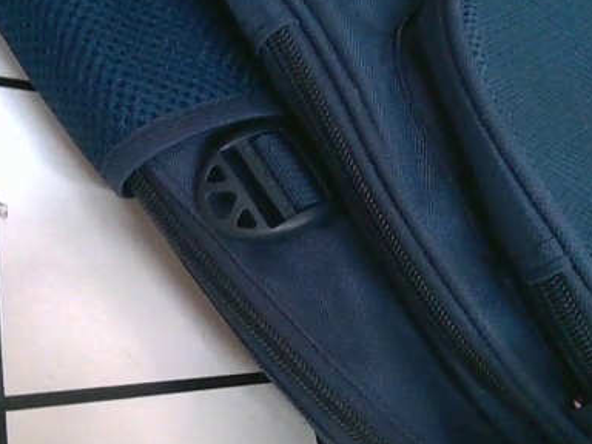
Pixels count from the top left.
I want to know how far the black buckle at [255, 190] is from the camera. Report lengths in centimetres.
16.5

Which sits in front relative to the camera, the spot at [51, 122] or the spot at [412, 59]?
spot at [412, 59]

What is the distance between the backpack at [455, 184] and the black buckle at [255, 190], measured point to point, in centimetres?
5.2

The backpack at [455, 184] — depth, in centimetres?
16.2

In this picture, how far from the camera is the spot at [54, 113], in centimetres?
17.6

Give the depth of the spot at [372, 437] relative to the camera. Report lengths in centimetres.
16.7

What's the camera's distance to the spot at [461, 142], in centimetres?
15.9

